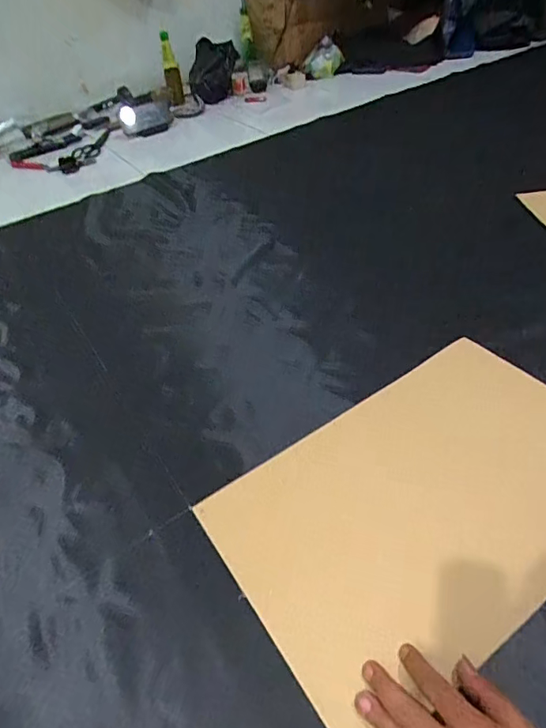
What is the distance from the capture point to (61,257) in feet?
3.040

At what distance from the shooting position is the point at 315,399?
64.9 cm

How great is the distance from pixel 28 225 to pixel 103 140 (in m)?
0.485

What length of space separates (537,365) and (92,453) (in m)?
0.600

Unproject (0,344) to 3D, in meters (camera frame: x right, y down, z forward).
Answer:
(-0.446, -0.032, 0.767)

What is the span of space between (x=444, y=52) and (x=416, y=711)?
85.92 inches

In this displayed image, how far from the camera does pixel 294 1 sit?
1.455 metres

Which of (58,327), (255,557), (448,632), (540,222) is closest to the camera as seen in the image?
(448,632)

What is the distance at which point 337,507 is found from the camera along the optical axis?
513 millimetres

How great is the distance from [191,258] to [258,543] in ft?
1.826

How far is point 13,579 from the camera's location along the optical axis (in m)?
0.490

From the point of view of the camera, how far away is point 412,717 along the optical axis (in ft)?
1.139

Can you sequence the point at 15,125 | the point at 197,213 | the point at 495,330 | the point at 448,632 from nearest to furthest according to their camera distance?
the point at 448,632 < the point at 495,330 < the point at 197,213 < the point at 15,125

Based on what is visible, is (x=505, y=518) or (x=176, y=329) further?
(x=176, y=329)

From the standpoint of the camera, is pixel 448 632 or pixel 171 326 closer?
pixel 448 632

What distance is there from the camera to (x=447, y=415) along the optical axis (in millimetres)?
593

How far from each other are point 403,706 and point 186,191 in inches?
40.09

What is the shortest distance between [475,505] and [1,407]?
0.628m

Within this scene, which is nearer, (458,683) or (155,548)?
(458,683)

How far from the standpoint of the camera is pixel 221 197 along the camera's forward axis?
3.369 ft

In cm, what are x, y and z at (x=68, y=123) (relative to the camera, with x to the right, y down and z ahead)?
(-63.1, -74.1, 144.5)

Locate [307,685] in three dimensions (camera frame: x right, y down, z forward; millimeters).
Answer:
(29, 268, 391)

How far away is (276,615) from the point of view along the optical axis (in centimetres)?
43.3
